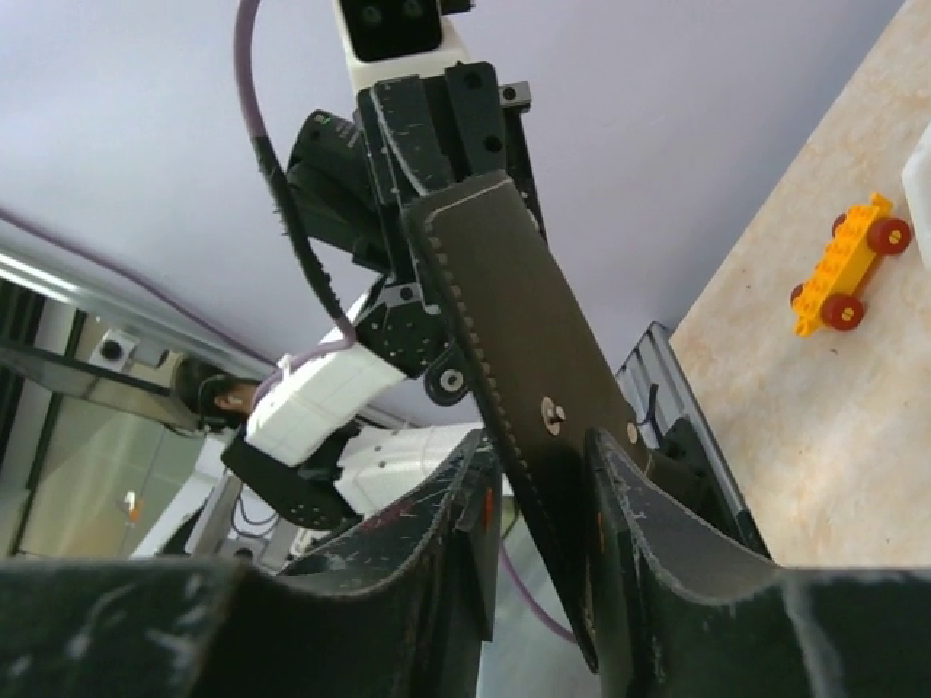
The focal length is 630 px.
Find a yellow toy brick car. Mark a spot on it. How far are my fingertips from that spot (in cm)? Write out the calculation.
Where the fingertips would meet: at (539, 440), depth ≈ 14.9 cm
Yellow toy brick car: at (870, 233), depth ≈ 46.2 cm
Ahead = object depth − fingertip depth = 46.2 − 14.9 = 31.3 cm
Right of the fingertips ≈ 23.6 cm
Down from the fingertips ≈ -10.9 cm
Straight-line distance = √(ahead² + right² + down²) = √(31.3² + 23.6² + (-10.9)²) = 40.7 cm
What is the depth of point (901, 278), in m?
0.450
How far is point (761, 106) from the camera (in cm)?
69.3
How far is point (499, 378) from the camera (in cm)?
12.4
